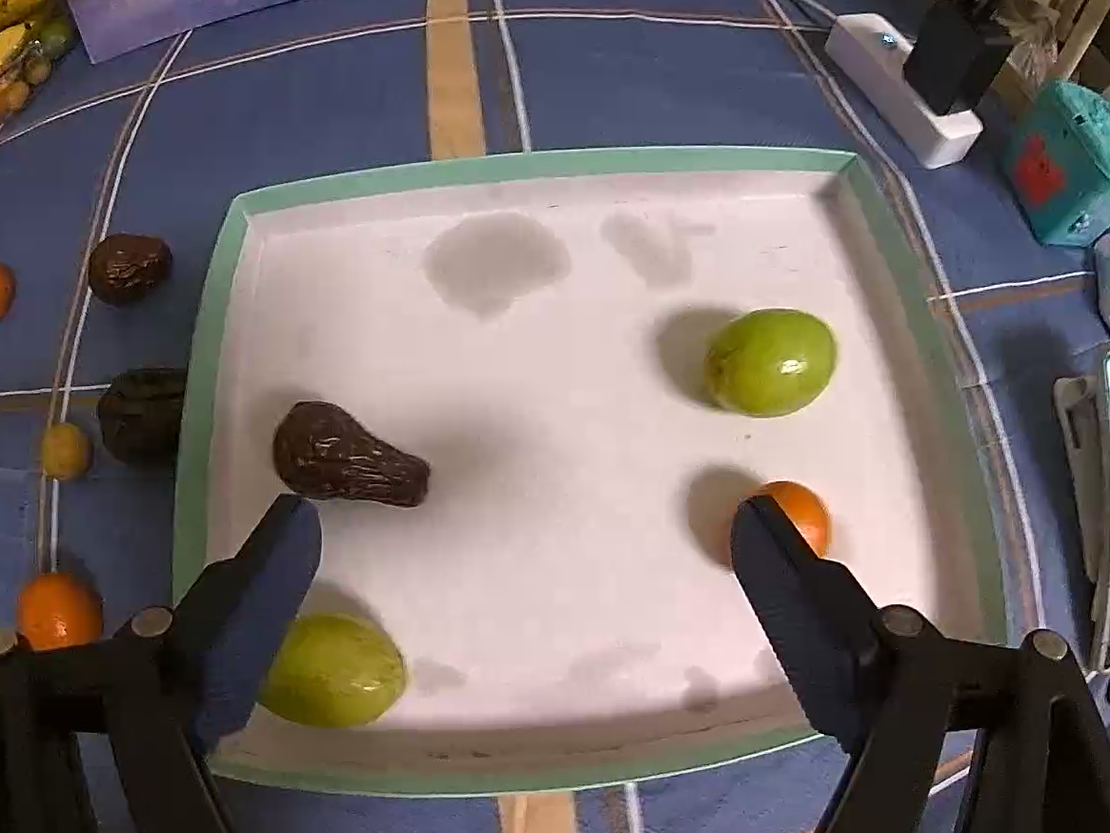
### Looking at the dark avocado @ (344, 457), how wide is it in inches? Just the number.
1.1

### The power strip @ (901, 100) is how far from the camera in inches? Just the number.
10.8

